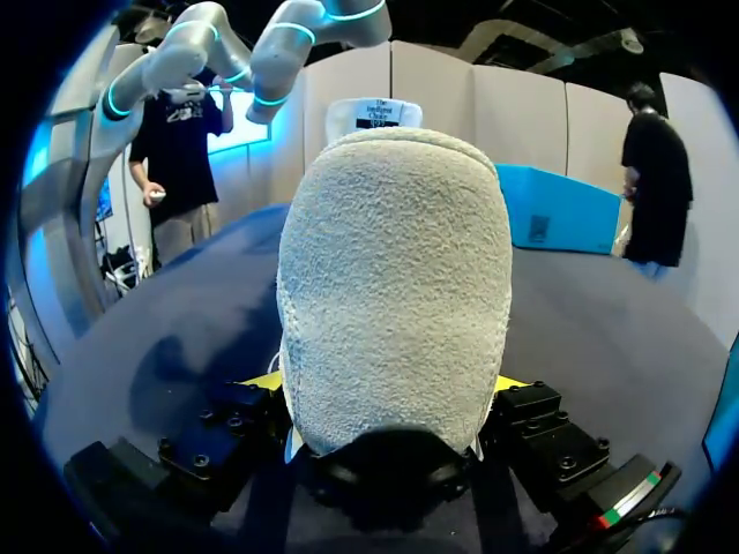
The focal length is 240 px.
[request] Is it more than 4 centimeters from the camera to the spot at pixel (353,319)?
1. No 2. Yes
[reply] 2
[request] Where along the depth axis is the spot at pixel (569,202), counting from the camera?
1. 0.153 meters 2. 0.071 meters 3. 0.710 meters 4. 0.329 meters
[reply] 4
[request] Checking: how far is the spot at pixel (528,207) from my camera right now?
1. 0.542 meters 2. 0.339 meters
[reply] 2
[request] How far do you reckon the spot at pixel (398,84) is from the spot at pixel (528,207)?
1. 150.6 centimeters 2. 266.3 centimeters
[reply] 1
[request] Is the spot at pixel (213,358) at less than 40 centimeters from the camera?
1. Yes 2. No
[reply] 1
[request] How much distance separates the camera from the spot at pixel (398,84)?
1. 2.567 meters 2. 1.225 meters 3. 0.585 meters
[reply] 2
